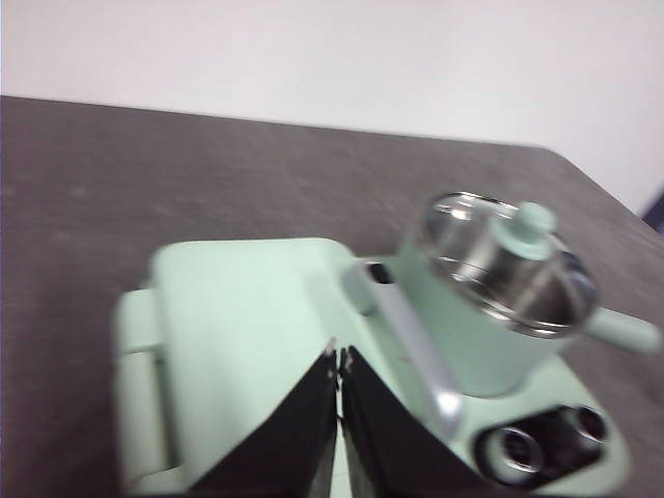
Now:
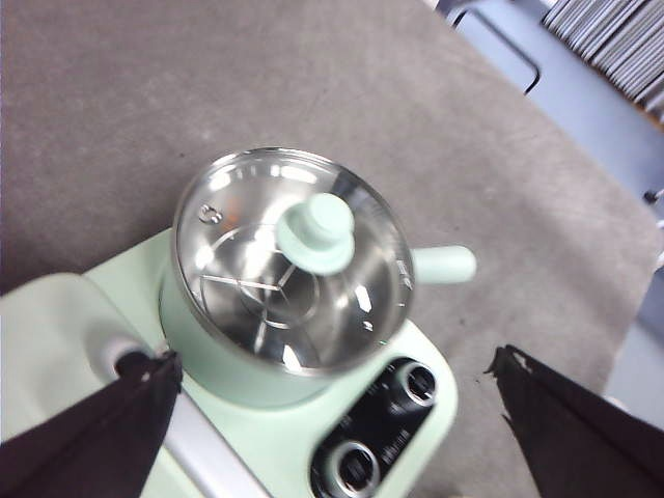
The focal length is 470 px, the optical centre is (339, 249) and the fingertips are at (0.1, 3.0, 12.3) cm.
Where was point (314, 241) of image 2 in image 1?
[522, 231]
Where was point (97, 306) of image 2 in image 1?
[347, 258]
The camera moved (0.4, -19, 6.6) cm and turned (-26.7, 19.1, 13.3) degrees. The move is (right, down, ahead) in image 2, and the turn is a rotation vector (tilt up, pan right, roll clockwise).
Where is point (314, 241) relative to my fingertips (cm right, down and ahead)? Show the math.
Same point in image 1: (522, 231)
Lens distortion: small
Without the rotation = (522, 231) rotated by (26.7, -19.1, -13.3) degrees = (333, -29)
Shift in y = -29 - 241 = -270 px
Pixels from centre = -29 - 249 = -278 px
Depth = (focal length × move down - pixels from centre × move ahead) / shift = (470 × (-19) - (-278) × 6.6) / (-270) = (-8930 - (-1834.8)) / (-270) = -7095.2 / (-270) = 26.3 cm
Right of the camera = (x - centre x) × depth / focal length = (314 - 339) × 26.3 / 470 = -1.4 cm
Down from the camera = (y - centre y) × depth / focal length = (241 - 249) × 26.3 / 470 = -0.4 cm
From the fingertips = (right, down, depth) - fingertips = (-1.4, -0.4, 26.3) - (0.1, 3.0, 12.3) = (-1.5, -3.4, 14.0) cm
If I closed now, would that point be between the fingertips? no
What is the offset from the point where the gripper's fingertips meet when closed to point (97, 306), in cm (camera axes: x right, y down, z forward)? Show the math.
Same point in image 1: (347, 258)
Lens distortion: small
Without the rotation = (347, 258) rotated by (26.7, -19.1, -13.3) degrees = (148, 36)
Shift in y = 36 - 306 = -270 px
Pixels from centre = 36 - 249 = -213 px
Depth = (focal length × move down - pixels from centre × move ahead) / shift = (470 × (-19) - (-213) × 6.6) / (-270) = (-8930 - (-1405.8)) / (-270) = -7524.2 / (-270) = 27.9 cm
Right of the camera = (x - centre x) × depth / focal length = (97 - 339) × 27.9 / 470 = -14.4 cm
Down from the camera = (y - centre y) × depth / focal length = (306 - 249) × 27.9 / 470 = 3.4 cm
From the fingertips = (right, down, depth) - fingertips = (-14.4, 3.4, 27.9) - (0.1, 3.0, 12.3) = (-14.5, 0.4, 15.6) cm
If I closed now, would that point be between the fingertips? no
